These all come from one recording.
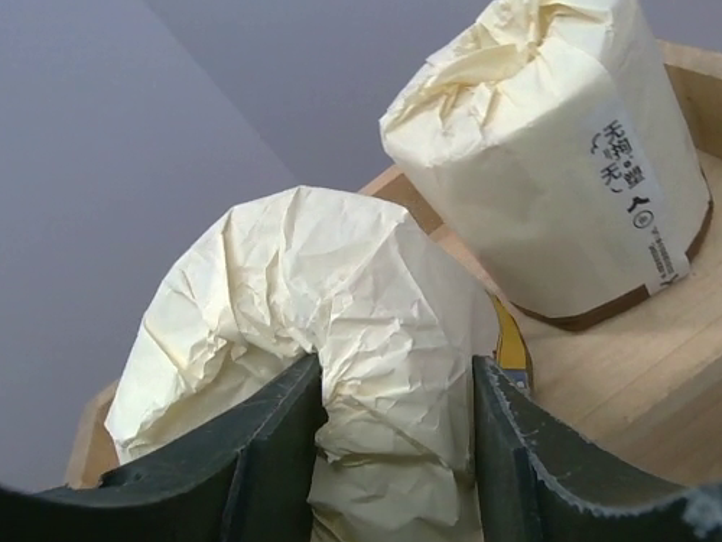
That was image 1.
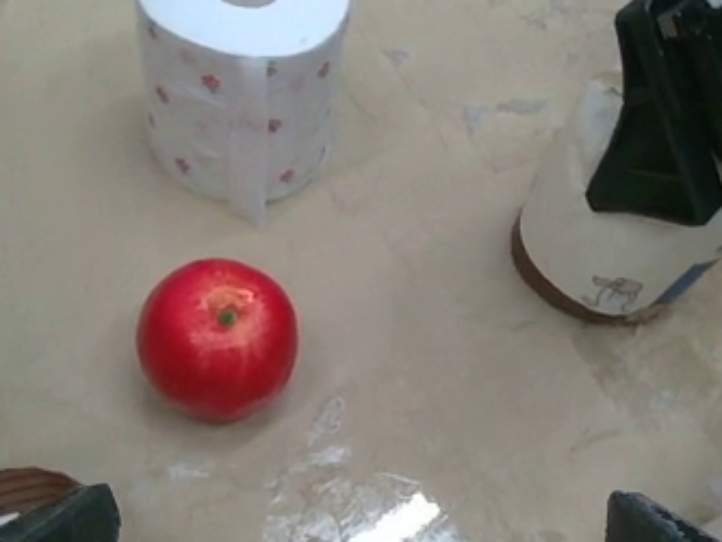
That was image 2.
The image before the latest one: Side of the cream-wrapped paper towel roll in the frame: right.
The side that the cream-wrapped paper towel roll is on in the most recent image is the left.
